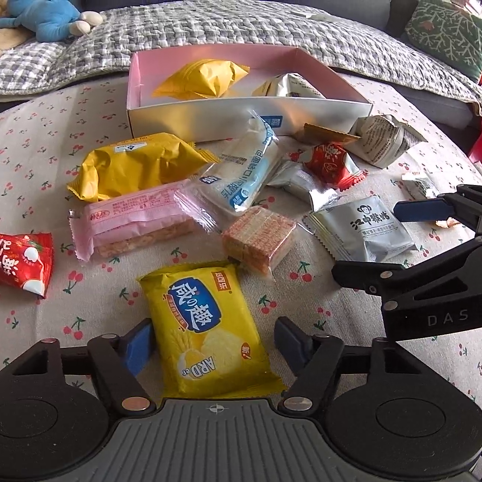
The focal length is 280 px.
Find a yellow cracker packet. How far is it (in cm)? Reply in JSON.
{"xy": [212, 350], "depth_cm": 13.1}
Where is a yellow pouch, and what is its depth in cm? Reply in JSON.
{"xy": [205, 77], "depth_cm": 24.5}
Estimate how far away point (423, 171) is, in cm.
25.2
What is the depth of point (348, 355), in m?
0.087
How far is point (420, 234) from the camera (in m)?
0.201
